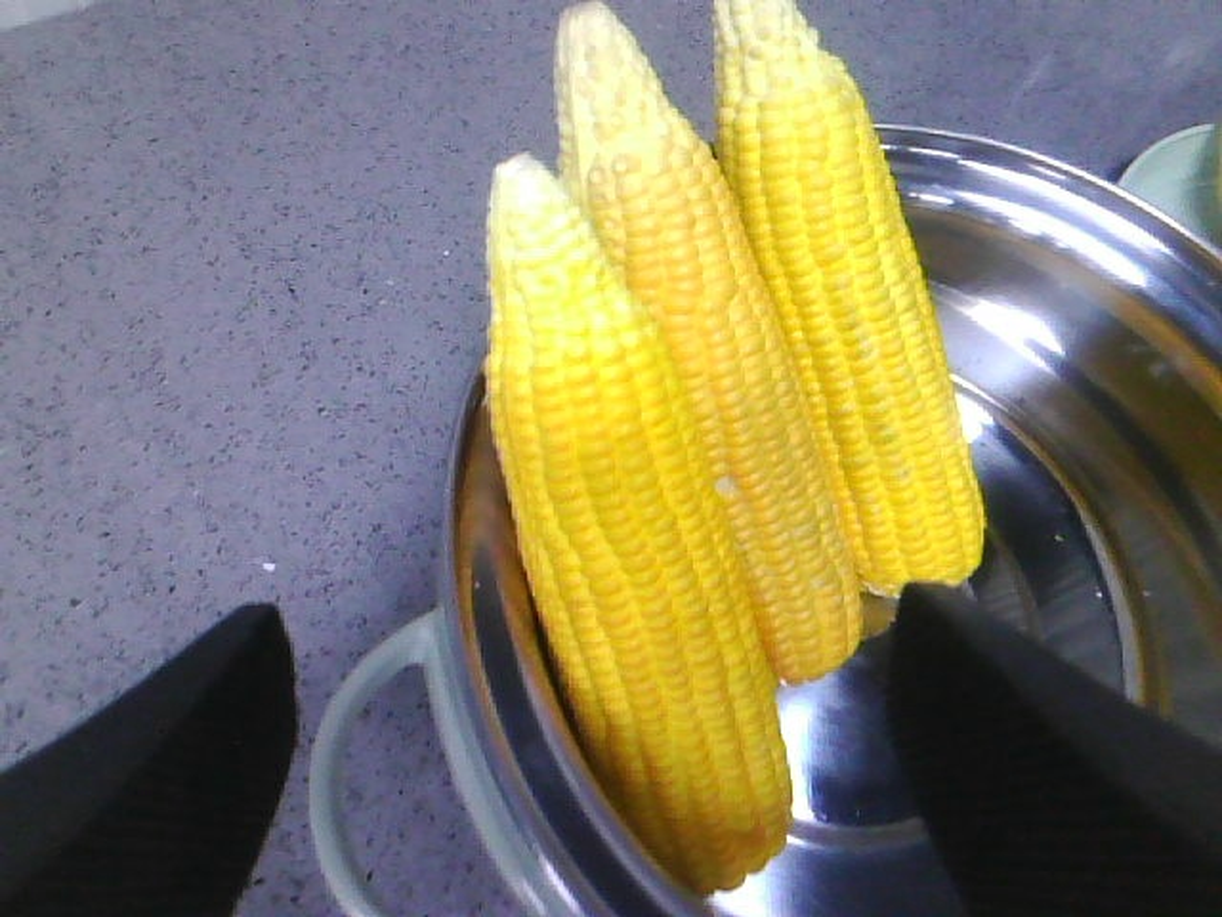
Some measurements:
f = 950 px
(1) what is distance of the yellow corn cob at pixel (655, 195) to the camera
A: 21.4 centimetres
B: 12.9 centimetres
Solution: A
